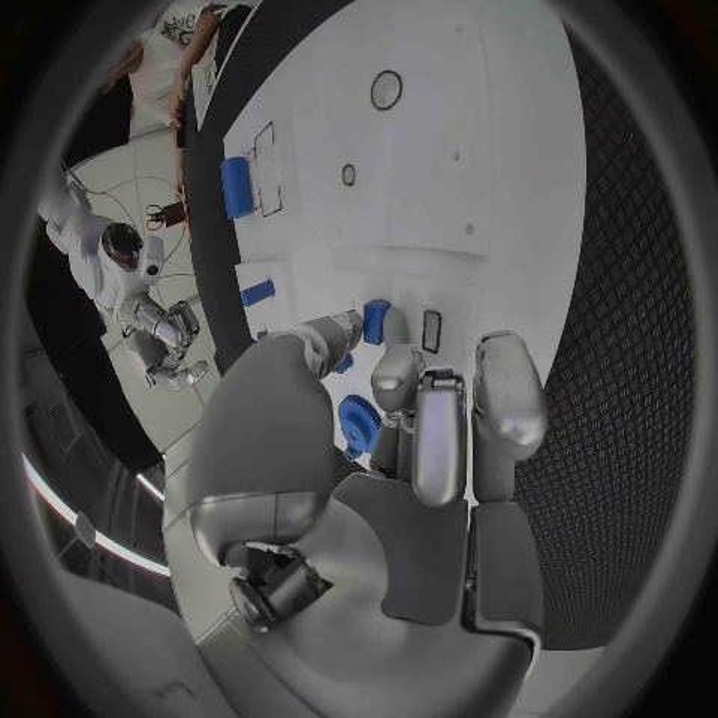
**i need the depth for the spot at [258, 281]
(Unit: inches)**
9.2

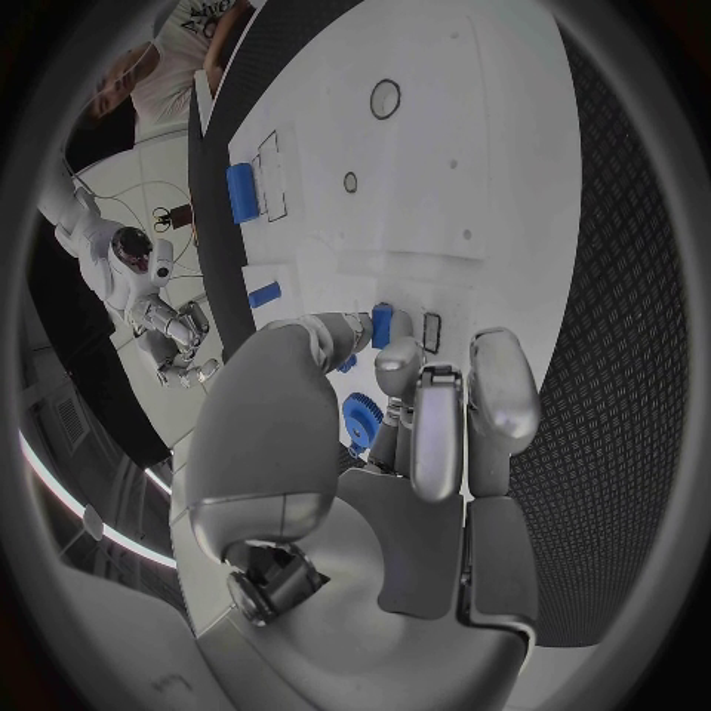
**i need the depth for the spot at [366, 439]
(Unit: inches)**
8.3

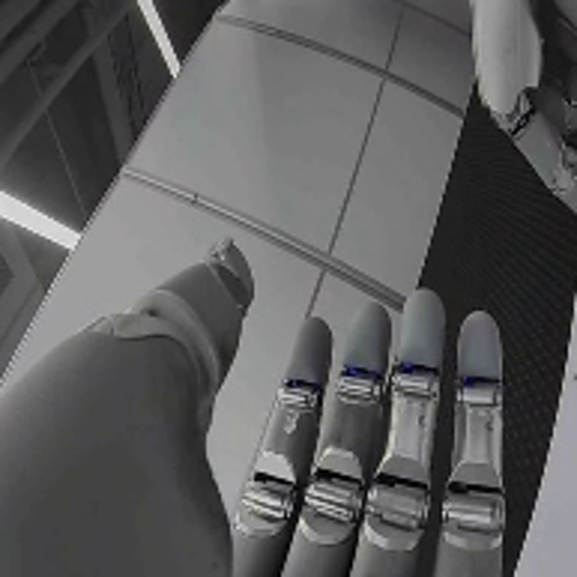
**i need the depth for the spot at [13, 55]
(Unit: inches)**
79.5

